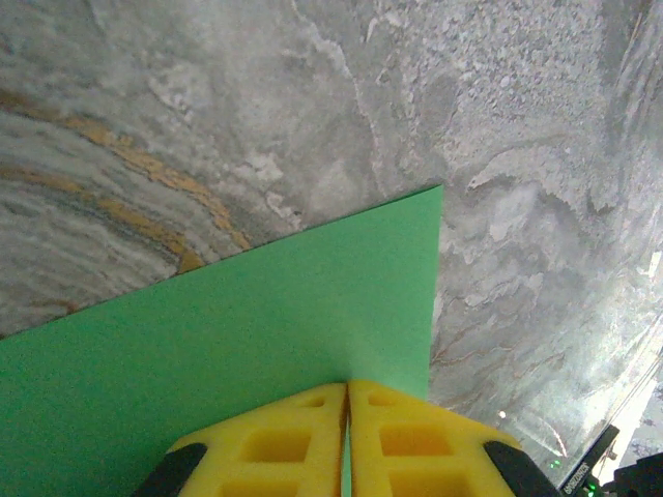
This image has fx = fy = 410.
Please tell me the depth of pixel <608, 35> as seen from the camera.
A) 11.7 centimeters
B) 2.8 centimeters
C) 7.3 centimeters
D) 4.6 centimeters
A)
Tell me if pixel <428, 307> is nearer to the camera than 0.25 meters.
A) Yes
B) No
A)
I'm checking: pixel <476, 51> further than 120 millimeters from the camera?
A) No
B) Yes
A)
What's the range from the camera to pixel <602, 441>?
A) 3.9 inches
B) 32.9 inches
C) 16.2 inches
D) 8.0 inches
C)
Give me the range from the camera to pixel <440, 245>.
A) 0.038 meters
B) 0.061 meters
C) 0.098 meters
C)
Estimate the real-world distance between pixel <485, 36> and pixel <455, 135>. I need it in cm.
2.0 centimeters.
